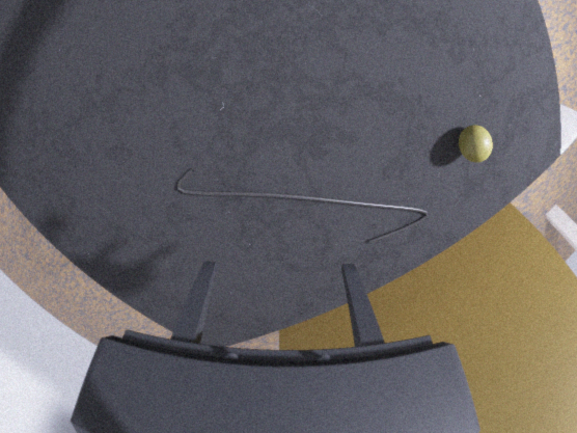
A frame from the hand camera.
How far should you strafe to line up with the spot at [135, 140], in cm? 15.8 centimetres to the left.
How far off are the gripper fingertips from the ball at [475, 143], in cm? 24.0 centimetres.
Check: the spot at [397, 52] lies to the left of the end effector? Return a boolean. False
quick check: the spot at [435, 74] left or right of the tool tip Right.
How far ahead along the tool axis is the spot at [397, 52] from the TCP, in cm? 14.6 centimetres.
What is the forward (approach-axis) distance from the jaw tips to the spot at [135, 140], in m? 0.138 metres.
